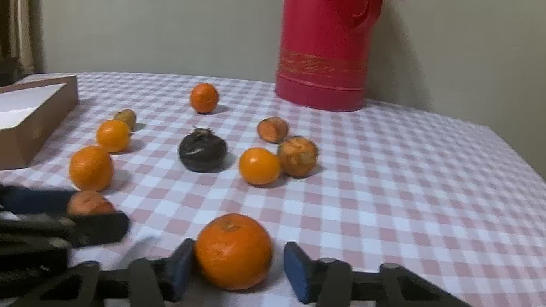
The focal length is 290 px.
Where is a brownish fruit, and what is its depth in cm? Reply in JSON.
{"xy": [297, 154], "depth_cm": 23.6}
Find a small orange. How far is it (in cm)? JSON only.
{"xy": [112, 136], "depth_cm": 25.7}
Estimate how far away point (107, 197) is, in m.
0.211
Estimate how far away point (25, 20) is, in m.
0.548
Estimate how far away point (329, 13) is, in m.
0.340
